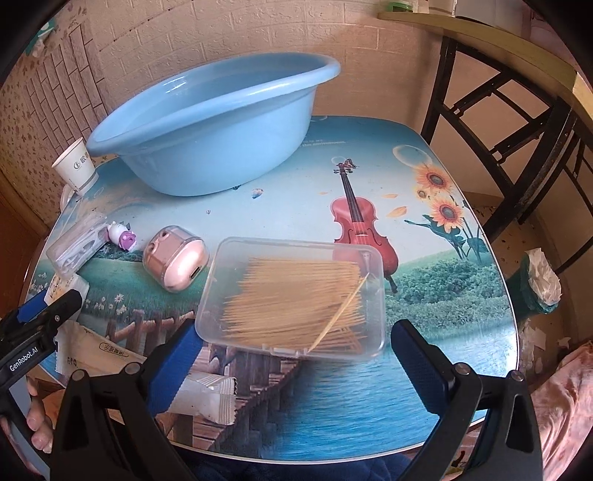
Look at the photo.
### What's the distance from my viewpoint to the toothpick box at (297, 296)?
Approximately 5.3 in

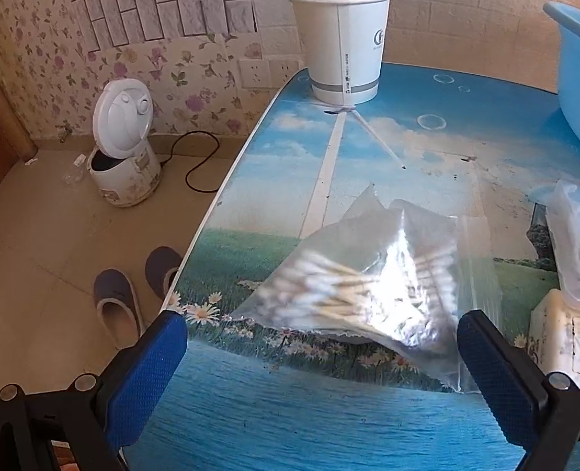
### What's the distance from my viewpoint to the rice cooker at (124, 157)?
Approximately 32.8 in

